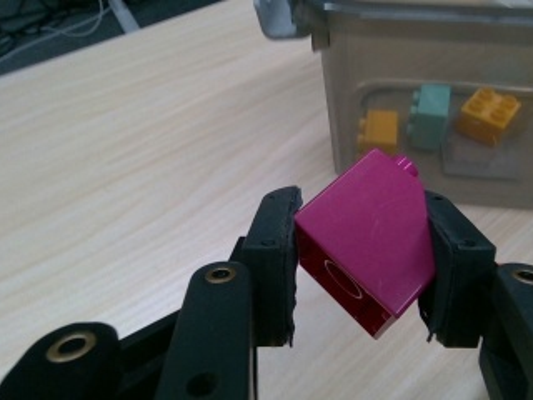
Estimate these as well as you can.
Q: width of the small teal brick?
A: 1.7 cm
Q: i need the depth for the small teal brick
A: 15.9 cm
